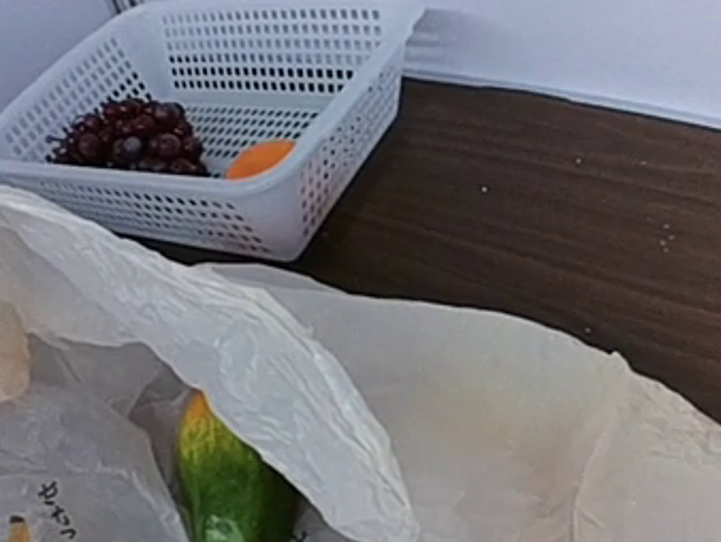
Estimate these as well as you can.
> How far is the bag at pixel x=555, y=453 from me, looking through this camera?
10.1 inches
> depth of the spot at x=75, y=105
25.8 inches
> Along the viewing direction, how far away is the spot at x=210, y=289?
8.3 inches
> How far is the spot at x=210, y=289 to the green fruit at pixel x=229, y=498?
6.7 inches
